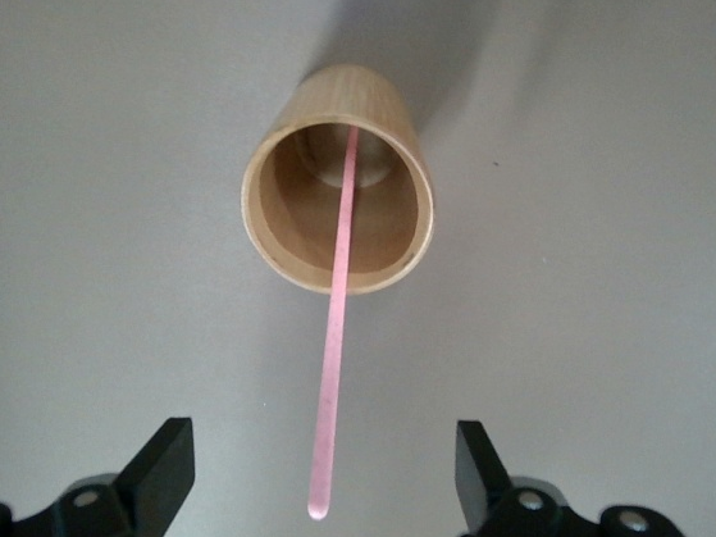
Less than 0.7 m between the lens and the spot at pixel (133, 386)?
Answer:
yes
Roughly how much farther back than the spot at pixel (438, 21) is the spot at pixel (352, 510)? [meters]
Answer:
By about 0.235 m.
The spot at pixel (282, 76) and the spot at pixel (210, 247): which is further from the camera?
Answer:
The spot at pixel (210, 247) is farther.
